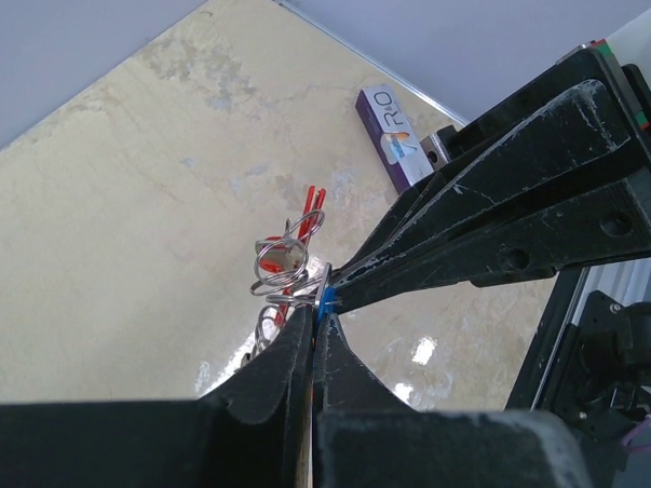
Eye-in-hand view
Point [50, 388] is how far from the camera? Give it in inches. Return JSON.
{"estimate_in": 17.4}
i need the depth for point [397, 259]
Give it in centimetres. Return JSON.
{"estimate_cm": 15.6}
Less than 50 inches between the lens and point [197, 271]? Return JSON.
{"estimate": true}
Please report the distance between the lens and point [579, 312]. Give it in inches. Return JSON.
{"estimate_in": 23.1}
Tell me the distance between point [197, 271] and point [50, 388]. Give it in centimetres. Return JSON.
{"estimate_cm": 19.0}
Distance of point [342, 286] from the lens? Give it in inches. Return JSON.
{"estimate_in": 6.5}
